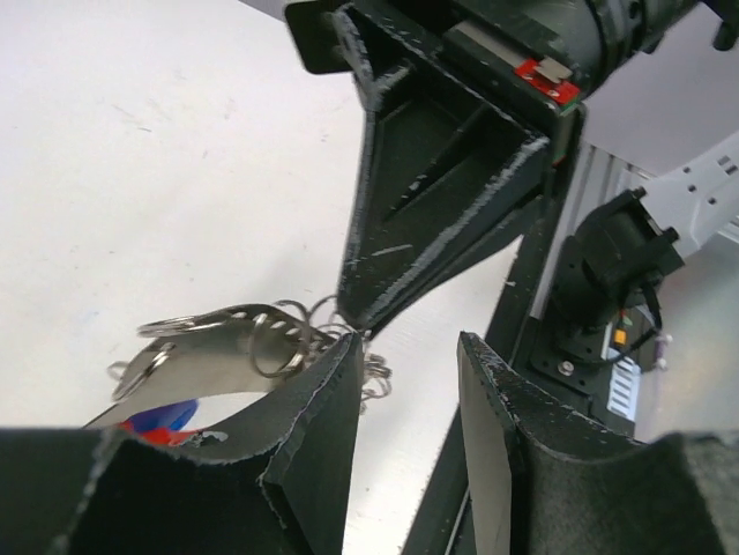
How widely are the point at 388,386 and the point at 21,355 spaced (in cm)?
27.7

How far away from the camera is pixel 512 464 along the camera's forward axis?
6.3 centimetres

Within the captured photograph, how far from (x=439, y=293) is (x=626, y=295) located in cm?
17.4

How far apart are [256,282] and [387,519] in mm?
229

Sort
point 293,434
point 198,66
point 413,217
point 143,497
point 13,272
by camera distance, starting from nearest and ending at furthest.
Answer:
point 143,497
point 293,434
point 413,217
point 13,272
point 198,66

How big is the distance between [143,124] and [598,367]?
530mm

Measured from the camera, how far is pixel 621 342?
1.661ft

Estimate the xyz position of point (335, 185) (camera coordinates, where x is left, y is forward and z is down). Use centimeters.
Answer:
(3.6, 55.2, -10.0)

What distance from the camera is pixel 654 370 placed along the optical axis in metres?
0.491

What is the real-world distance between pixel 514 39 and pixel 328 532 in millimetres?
142

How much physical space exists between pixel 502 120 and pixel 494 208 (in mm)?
27

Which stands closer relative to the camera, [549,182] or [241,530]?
[241,530]

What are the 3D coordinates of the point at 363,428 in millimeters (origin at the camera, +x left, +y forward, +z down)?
(4, 406, 122)

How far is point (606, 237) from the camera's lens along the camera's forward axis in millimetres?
415

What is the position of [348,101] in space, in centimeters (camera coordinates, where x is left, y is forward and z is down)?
(2.6, 64.1, -22.3)

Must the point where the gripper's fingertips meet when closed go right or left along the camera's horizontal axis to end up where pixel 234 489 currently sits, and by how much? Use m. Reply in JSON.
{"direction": "left", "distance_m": 0.026}

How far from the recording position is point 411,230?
0.516 feet

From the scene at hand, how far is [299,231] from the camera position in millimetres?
507

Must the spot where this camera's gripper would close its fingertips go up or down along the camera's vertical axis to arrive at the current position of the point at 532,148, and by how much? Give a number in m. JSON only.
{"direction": "up", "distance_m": 0.058}

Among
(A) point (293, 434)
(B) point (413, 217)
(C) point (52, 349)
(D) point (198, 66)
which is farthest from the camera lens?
(D) point (198, 66)

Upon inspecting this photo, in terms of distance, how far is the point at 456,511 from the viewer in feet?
1.252

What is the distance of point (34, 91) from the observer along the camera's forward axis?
1.789 ft

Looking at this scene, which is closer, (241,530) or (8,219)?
(241,530)

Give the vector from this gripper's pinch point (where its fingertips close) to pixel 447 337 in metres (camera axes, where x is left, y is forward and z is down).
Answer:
(-0.061, 0.321, 0.036)

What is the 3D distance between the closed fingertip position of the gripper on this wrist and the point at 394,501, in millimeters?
273

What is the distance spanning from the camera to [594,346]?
0.487 metres

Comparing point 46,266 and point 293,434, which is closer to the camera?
point 293,434
